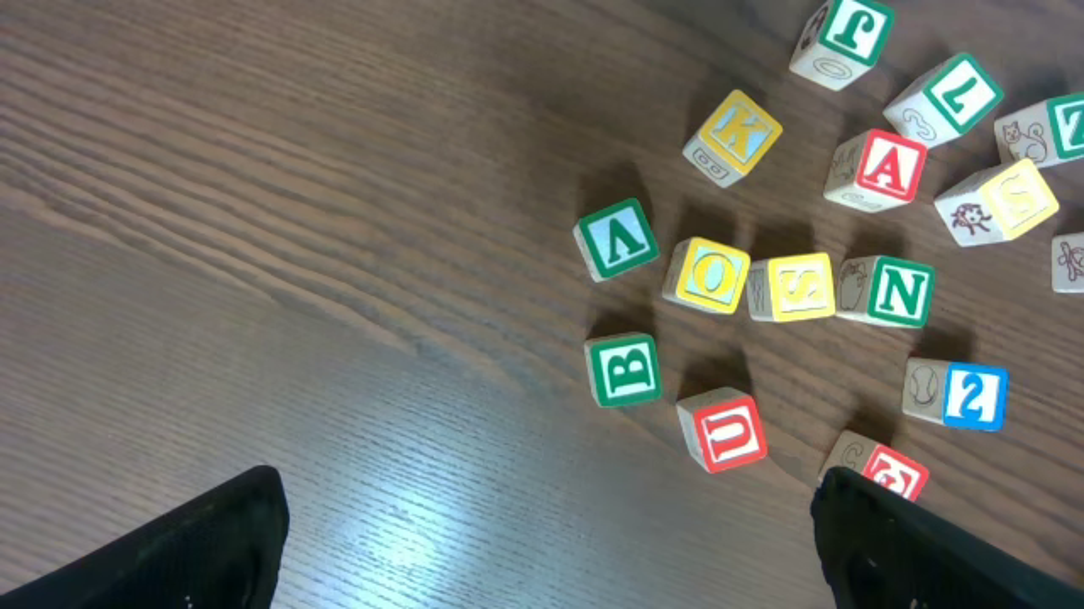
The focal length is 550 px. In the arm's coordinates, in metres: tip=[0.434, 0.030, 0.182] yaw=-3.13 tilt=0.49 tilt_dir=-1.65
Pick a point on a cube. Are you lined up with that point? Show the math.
Cube: at (729, 144)
Where the gripper would land: (527, 381)
Offset right in the image ≈ 0.093 m
Offset up in the image ≈ 0.114 m
Image right, in the arm's axes = (cos(yaw), sin(yaw)) = (cos(-3.13), sin(-3.13)) = (-1.000, -0.012)
Image up, in the arm's axes = (-sin(yaw), cos(yaw)) = (0.012, -1.000)
Move = offset right × image right + offset up × image up = 0.093 × (-1.000, -0.012) + 0.114 × (0.012, -1.000) = (-0.092, -0.115) m
Goal = tip + move = (0.434, 0.030) + (-0.092, -0.115) = (0.342, -0.085) m
Length of the move = √((-0.092)² + (-0.115)²) = 0.147 m
Lined up (within 0.02 m)? 0.147 ≥ 0.02, so no
